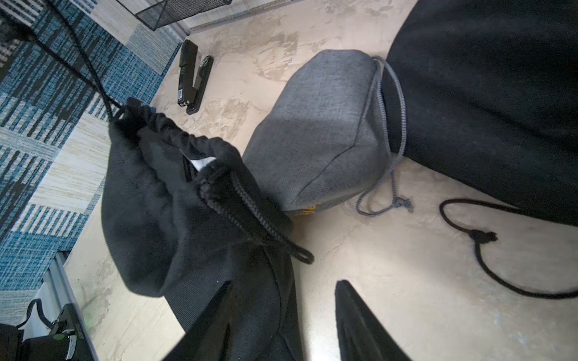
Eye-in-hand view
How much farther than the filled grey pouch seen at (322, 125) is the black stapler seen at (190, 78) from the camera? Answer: 24.7 centimeters
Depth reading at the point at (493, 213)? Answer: 17.2 centimeters
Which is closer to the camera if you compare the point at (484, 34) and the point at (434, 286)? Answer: the point at (484, 34)
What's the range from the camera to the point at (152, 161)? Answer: 13.7 centimeters
